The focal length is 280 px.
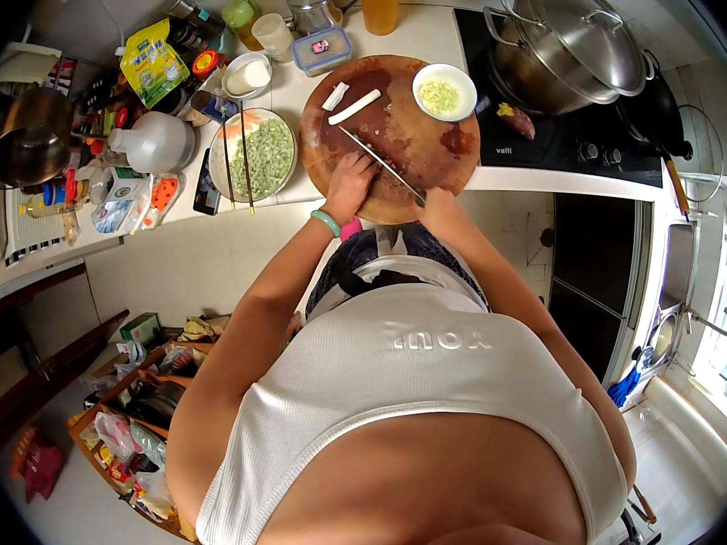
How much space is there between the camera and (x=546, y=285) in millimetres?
1485

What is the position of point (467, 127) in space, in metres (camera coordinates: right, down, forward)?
(0.214, -0.300, 0.493)

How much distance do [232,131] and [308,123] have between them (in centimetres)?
17.8

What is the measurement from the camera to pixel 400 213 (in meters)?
0.54

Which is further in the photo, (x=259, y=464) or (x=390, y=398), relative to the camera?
(x=390, y=398)

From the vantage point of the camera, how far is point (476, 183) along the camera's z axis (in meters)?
0.56

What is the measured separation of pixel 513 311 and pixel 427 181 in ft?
1.01

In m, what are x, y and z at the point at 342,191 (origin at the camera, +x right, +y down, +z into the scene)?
(-0.036, -0.141, 0.474)

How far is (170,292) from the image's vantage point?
147.7 cm

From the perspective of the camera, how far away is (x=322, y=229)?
1.533ft

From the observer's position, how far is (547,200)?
4.429 feet

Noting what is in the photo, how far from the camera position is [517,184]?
0.56 meters

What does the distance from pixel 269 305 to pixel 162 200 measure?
0.50m

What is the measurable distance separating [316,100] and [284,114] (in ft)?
0.41

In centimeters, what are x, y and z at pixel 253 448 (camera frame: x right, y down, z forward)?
(-7.2, 11.5, 14.6)

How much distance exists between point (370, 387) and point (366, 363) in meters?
0.02

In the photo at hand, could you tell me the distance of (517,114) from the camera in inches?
18.30

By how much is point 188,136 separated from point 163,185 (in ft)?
0.45

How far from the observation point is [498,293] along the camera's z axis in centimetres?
36.9
